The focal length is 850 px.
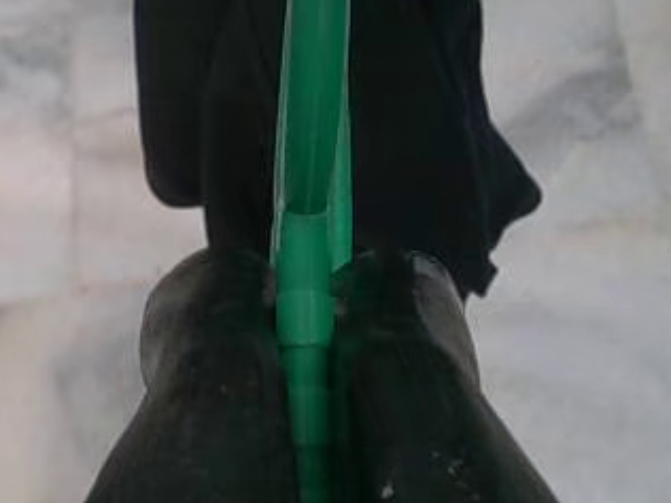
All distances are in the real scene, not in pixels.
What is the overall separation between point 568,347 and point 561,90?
0.911 feet

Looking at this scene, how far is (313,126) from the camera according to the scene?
9.0 centimetres

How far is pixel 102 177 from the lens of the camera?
0.86 m

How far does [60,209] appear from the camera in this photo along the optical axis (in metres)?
0.84

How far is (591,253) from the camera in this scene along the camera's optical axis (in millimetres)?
839

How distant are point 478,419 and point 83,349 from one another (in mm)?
768

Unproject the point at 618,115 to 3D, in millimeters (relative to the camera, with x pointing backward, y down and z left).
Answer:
(-905, -135, -281)

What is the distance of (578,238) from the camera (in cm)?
84.7

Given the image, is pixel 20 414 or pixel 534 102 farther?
pixel 534 102

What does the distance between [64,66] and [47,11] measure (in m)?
0.08

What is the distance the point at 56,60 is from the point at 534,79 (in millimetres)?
504

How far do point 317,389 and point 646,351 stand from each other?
30.44 inches

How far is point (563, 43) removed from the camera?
935 mm

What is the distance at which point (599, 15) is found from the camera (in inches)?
37.29

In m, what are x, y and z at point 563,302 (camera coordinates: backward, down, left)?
(-0.817, 0.048, -0.206)

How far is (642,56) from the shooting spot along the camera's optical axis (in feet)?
3.06

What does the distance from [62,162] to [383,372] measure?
2.772 ft

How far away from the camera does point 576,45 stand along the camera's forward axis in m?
0.93

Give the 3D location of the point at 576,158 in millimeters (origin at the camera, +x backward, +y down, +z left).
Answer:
(-886, -91, -235)
